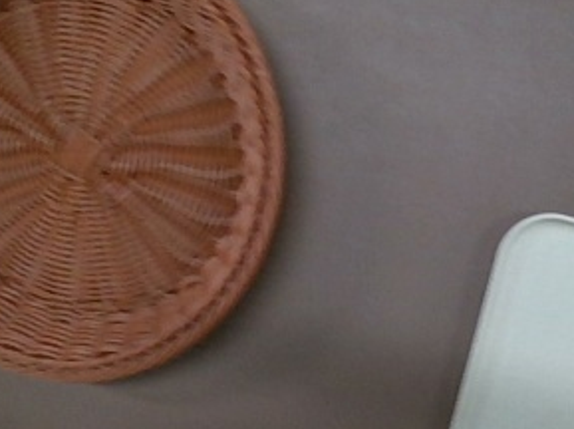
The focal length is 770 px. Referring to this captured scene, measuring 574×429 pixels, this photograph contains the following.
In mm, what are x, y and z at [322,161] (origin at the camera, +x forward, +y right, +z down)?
(525, 25, -34)

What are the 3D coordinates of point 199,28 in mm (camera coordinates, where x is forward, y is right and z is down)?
(511, -54, -115)

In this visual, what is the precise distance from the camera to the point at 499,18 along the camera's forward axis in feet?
1.640

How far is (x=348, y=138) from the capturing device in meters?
0.521

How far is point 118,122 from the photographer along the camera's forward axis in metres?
0.536

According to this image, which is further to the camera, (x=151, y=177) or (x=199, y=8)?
(x=151, y=177)

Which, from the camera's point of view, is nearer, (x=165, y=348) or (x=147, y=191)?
(x=165, y=348)

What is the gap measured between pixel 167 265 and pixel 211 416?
114 millimetres

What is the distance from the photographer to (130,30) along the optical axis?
53.2cm

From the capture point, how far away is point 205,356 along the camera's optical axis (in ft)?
1.797

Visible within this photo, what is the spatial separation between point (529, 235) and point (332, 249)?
0.132 metres

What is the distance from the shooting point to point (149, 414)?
55.8 centimetres

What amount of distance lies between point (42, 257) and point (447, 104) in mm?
297

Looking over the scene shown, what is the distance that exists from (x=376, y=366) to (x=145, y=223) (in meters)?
0.185

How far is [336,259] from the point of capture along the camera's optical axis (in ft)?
1.726

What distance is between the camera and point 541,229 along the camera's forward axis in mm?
497

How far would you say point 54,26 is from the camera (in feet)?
1.783

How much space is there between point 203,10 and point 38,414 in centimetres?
31.5

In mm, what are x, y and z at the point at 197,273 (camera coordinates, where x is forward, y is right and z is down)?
(525, -59, 41)

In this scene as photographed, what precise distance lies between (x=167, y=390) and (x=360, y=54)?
26.9cm
